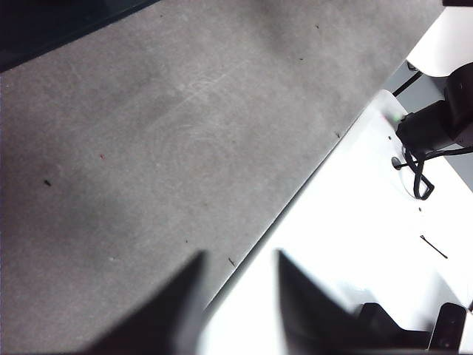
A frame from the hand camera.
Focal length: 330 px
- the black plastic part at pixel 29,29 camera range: 0.264 metres
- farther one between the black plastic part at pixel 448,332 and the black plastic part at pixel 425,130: the black plastic part at pixel 425,130
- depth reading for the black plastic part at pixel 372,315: 0.344 metres
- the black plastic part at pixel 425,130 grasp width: 0.067 metres
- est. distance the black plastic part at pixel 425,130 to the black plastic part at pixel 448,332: 0.247 metres
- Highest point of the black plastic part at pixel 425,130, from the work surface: 0.072 metres
